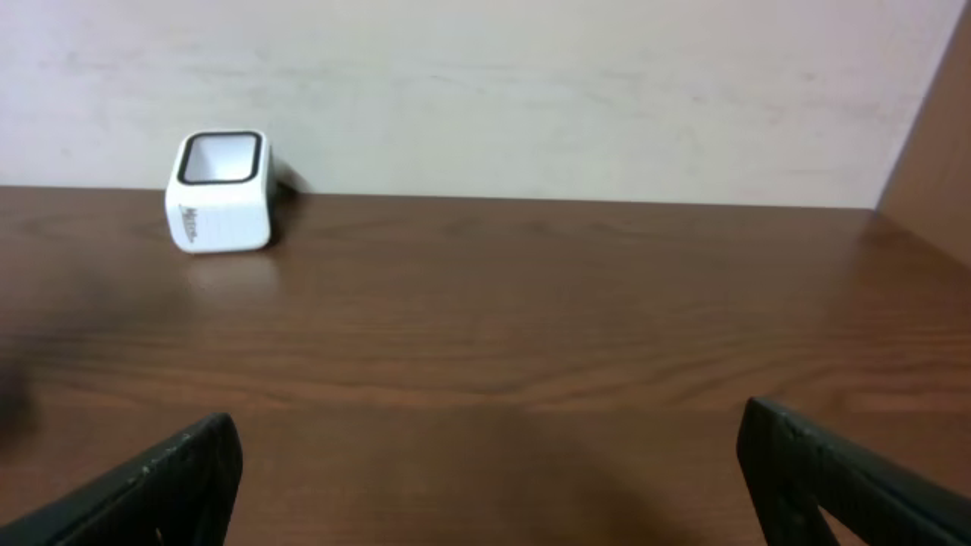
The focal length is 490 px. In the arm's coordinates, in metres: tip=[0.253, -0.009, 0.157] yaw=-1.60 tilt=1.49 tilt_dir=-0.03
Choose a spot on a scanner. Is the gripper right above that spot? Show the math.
Scanner: pixel (222, 193)
Spot straight below the gripper: below the image
Offset right in the image ≈ -0.239 m
Offset up in the image ≈ 0.361 m
Image right, in the arm's axes = (cos(yaw), sin(yaw)) = (cos(-1.60), sin(-1.60)) = (-0.029, -1.000)
Image up, in the arm's axes = (-sin(yaw), cos(yaw)) = (1.000, -0.029)
Move = offset right · image right + offset up · image up = -0.239 · (-0.029, -1.000) + 0.361 · (1.000, -0.029) = (0.368, 0.229) m
Goal = tip + move = (0.253, -0.009) + (0.368, 0.229) = (0.621, 0.220) m
Length of the move = √(0.368² + 0.229²) = 0.433 m
Lined up (within 0.02 m)? 0.433 ≥ 0.02, so no
